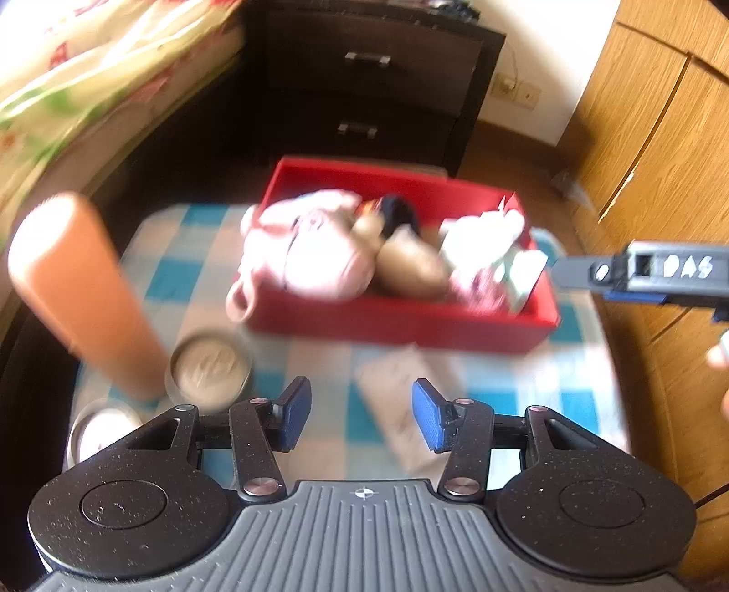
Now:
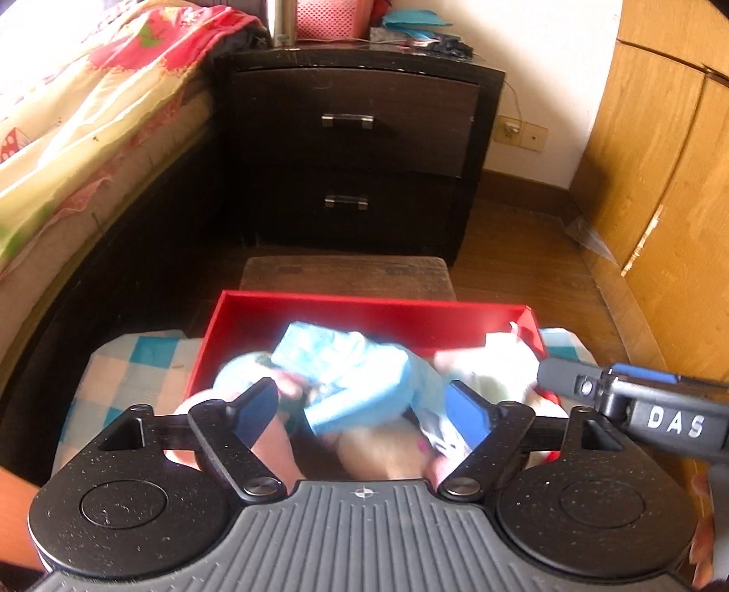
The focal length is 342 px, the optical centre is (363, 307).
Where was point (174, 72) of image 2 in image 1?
[221, 6]
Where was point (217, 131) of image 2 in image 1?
[247, 61]
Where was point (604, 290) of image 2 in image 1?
[583, 234]
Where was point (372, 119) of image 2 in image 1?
[388, 59]
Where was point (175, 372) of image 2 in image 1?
[225, 228]
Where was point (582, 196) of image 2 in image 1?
[568, 152]
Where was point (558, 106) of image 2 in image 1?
[552, 71]
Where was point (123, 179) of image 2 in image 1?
[176, 86]
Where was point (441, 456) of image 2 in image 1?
[453, 265]
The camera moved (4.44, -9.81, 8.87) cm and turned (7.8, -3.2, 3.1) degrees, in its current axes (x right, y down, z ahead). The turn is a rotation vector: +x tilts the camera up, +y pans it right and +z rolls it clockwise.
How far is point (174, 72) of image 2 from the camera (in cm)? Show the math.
In image 1: (221, 6)
Lens distortion: too large to triangulate
Depth ≈ 39.4 cm
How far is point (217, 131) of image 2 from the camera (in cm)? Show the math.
In image 1: (247, 61)
Lens distortion: too large to triangulate
Depth ≈ 58.8 cm
